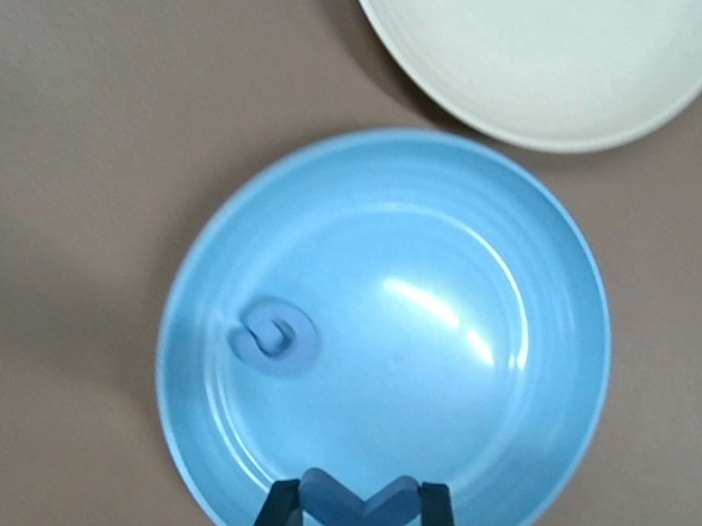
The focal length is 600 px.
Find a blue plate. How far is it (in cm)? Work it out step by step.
Location: (387, 309)
Opposite edges: (161, 327), (610, 343)
Span in the image = √((610 - 161)² + (343 - 327)²) = 449 px
Real span ≈ 19.4 cm
Distance from the camera = focal length · real span / span in the image = 600 · 19.4 / 449 = 25.9 cm
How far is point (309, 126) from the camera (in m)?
0.252
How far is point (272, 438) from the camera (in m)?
0.261
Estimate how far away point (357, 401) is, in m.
0.272
